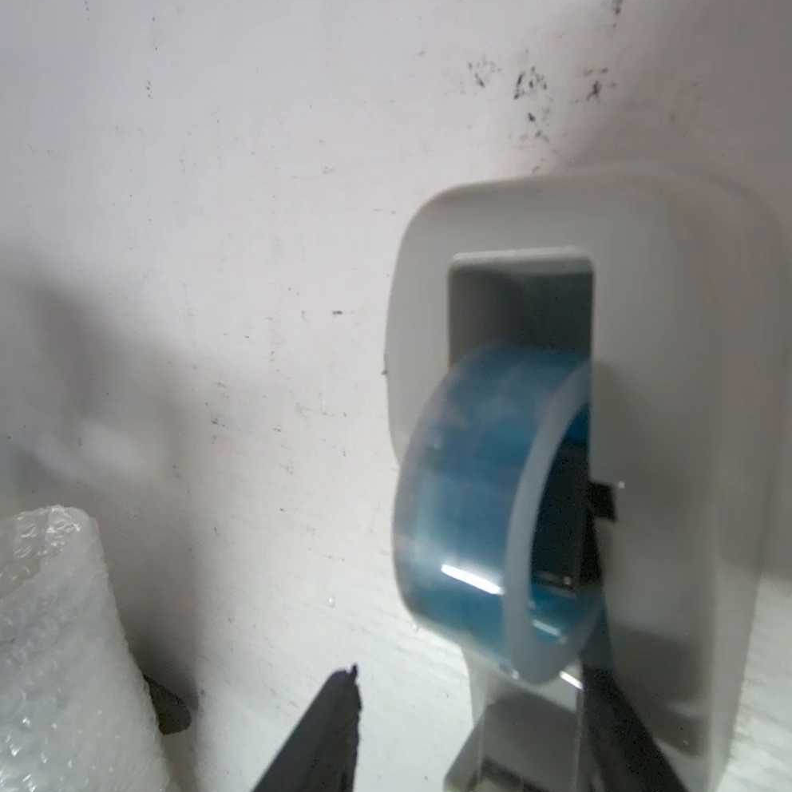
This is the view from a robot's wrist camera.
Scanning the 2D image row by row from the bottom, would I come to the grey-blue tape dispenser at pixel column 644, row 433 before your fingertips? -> no
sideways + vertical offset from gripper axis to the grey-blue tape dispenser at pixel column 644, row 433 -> 0.022 m to the right; 0.053 m up
